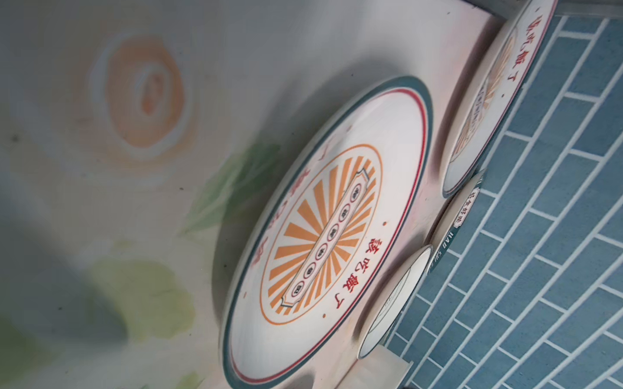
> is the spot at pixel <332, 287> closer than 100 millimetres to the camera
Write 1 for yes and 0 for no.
0
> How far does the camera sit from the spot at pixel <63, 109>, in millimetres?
Approximately 58 millimetres.
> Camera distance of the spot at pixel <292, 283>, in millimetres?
The spot at pixel <292, 283> sits about 168 millimetres away.
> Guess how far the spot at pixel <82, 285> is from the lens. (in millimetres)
72 millimetres, roughly.
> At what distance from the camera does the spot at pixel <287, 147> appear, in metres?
It's about 0.125 metres away.
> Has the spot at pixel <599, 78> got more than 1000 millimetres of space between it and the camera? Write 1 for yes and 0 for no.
0
